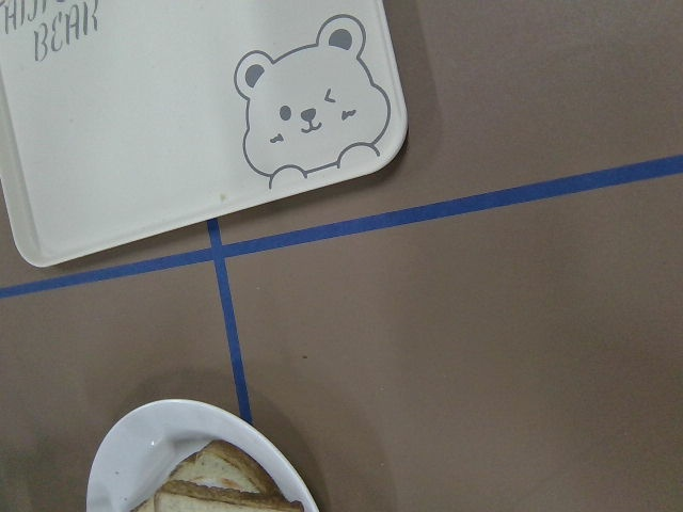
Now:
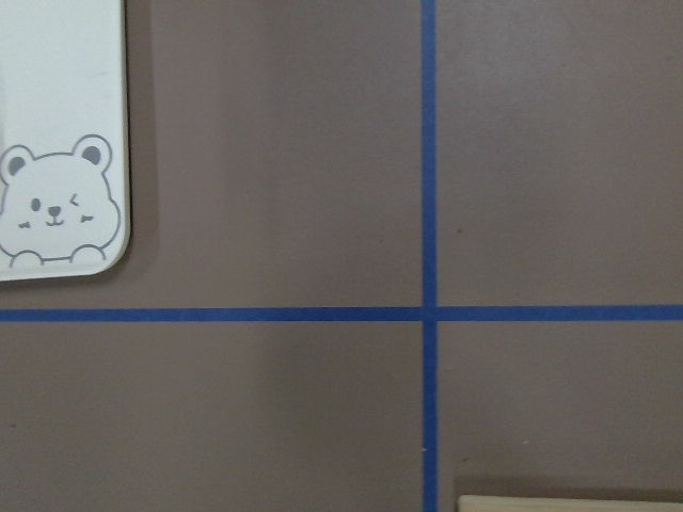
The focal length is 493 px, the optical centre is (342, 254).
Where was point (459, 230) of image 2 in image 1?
out of view
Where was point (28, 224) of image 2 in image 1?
[280, 137]
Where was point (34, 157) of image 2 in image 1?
[273, 60]
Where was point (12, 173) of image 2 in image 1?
[250, 84]
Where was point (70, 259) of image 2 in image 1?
[338, 164]
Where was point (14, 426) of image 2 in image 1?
[305, 357]
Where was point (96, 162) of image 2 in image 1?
[348, 46]
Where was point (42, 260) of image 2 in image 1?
[304, 173]
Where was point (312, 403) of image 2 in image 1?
out of view
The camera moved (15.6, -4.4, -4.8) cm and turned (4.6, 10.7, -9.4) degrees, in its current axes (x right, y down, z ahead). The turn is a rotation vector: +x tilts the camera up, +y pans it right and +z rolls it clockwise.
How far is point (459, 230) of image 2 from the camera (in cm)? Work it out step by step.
Match in image 1: out of view, so can't triangulate
Estimated depth ≈ 34.1 cm
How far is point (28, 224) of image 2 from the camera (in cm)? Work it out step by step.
Match in image 1: (280, 137)
Lens distortion: small
Corrected for the turn = (280, 137) rotated by (-4.6, -10.7, 9.4) degrees = (203, 158)
Shift in x = 203 − 28 = 175 px
Pixels from centre = 203 − 342 = -139 px
Depth = (focal length × move right − pixels from centre × move ahead) ÷ shift = (493 × 15.6 − (-139) × (-4.8)) ÷ 175 = (7690.8 − 667.2) ÷ 175 = 7023.6 ÷ 175 = 40.1 cm
